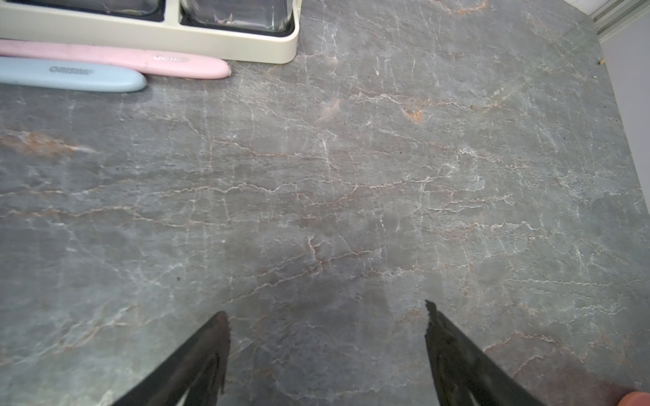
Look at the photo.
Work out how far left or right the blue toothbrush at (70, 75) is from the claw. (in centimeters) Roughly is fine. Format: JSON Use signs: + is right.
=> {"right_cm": -14}
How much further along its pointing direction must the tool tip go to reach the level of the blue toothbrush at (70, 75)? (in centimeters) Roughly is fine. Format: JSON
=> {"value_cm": 7}
